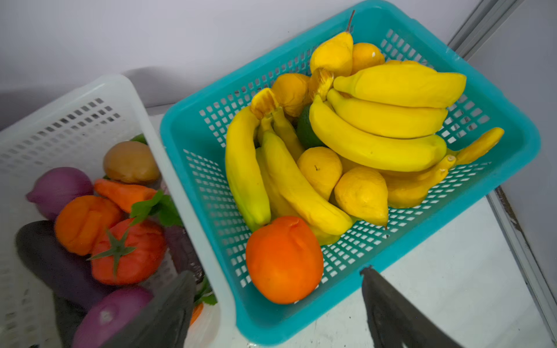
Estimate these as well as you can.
Q1. To stop the orange located at x=283, y=256 from being pushed sideways into the bananas, which side of the orange located at x=283, y=256 should a stopper go on, left or right, as the camera sees it?
A. right
B. left
A1. A. right

Q2. To come at the bananas from its side facing the gripper, should you approach it from its right or left, in the camera's view?
A. left
B. right
A2. A. left

Q3. Sorting the bananas and the orange located at x=283, y=256 by pixel row counted from the top, smallest first, which ends up first in the list: the orange located at x=283, y=256 or the bananas?
A. the orange
B. the bananas
A3. B. the bananas

Q4. When a scanner sweeps this picture from top to bottom, does it reach the bananas earlier than the orange located at x=283, y=256?
A. no
B. yes
A4. B. yes

